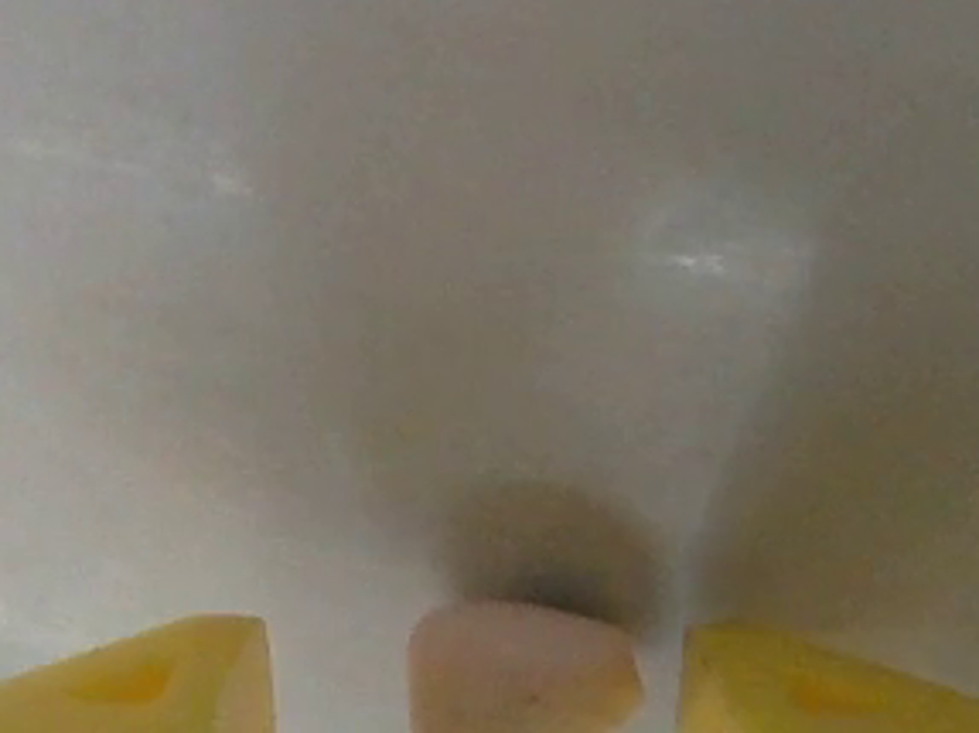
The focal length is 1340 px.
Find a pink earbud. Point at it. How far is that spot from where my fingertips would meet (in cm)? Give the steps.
Where the fingertips would meet: at (476, 681), depth ≈ 9.4 cm
Pink earbud: at (516, 717), depth ≈ 8.9 cm
Ahead = object depth - fingertip depth = 8.9 - 9.4 = -0.5 cm
Right of the fingertips ≈ 0.3 cm
Down from the fingertips ≈ 0.1 cm
Straight-line distance = √(ahead² + right² + down²) = √((-0.5)² + 0.3² + 0.1²) = 0.6 cm
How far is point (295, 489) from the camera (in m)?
0.097
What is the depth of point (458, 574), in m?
0.098
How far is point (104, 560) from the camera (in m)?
0.108
